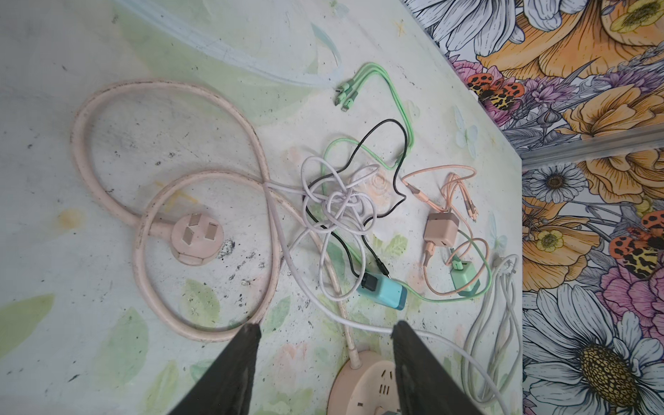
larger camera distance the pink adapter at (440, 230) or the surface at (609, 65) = surface at (609, 65)
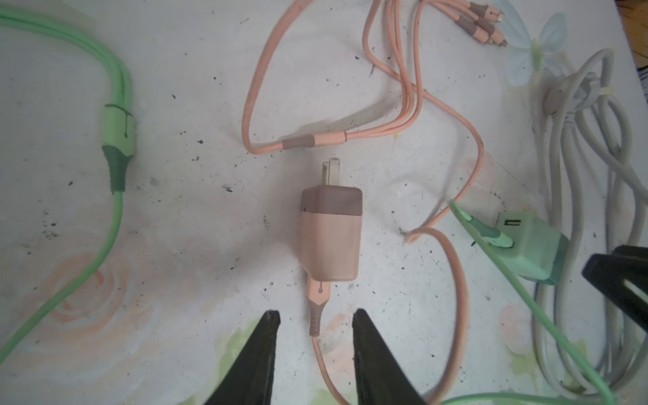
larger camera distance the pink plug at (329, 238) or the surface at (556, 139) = surface at (556, 139)
